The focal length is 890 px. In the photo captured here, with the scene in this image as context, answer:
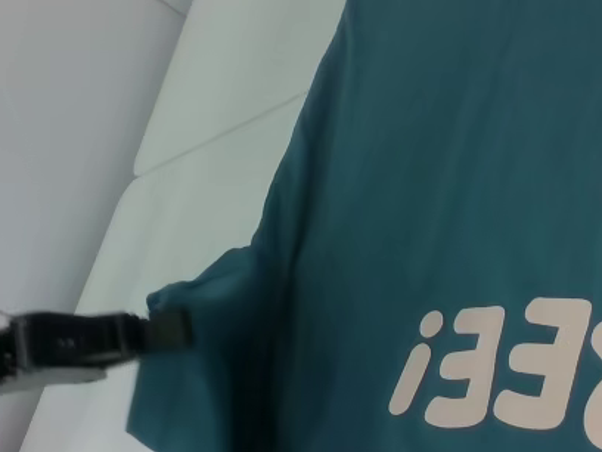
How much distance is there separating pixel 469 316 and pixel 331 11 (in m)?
0.332

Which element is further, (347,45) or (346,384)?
(347,45)

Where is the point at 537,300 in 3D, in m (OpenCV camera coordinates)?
(0.097, 0.031, 0.374)

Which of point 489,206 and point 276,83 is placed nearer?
point 489,206

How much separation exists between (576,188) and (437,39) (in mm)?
172

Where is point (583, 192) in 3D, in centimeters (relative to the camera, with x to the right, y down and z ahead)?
(11.6, -1.3, 37.9)

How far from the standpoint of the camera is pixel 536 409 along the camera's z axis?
350 millimetres

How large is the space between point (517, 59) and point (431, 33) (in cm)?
8.9

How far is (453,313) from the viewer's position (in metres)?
0.411

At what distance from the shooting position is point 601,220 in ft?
1.193

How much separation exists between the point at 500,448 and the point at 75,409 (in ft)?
1.590

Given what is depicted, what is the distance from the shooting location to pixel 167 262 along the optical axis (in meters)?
0.722

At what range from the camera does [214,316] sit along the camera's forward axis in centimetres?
48.0

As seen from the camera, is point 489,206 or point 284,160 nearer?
point 489,206

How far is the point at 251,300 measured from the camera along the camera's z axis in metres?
0.509

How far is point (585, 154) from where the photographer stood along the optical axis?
0.387 m

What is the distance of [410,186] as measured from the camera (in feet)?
1.577

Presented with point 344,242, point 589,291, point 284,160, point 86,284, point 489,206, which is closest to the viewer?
point 589,291

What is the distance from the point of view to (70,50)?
2.955 feet

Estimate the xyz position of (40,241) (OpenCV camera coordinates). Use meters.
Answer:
(-0.262, 0.015, 0.887)

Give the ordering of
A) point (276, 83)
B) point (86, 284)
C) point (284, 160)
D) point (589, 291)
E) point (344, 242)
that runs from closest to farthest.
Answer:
point (589, 291) < point (344, 242) < point (284, 160) < point (276, 83) < point (86, 284)

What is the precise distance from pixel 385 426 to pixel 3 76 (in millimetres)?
605

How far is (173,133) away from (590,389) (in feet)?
1.894
